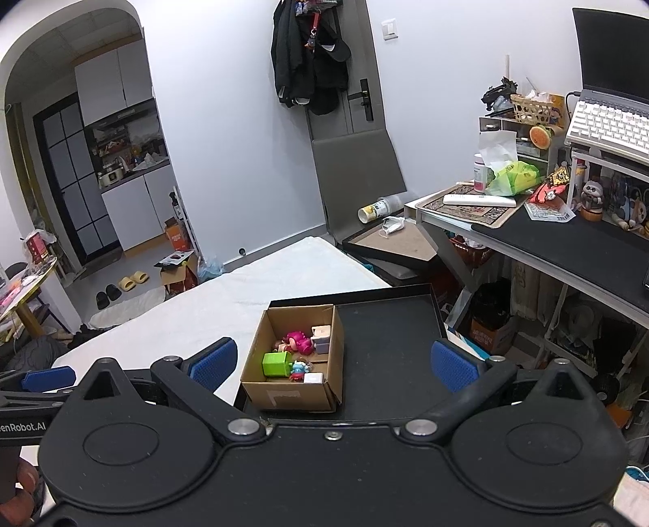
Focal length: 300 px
How far into the scene is the cardboard box at 290,395, counting from the camera? Answer in a sentence.
Answer: It's 47.6 cm away.
What depth would a depth sensor at the camera report for the black tray at 390,337? Tell me briefly.
Answer: Maybe 65.0 cm.
So how far away from us is the cluttered desk at 568,251 in this picture? Answer in a sentence.
Answer: It's 41.4 cm away.
Determine whether the green cube at 277,363 is located at a distance greater than 20 cm from the camera. Return a boolean.
Answer: true
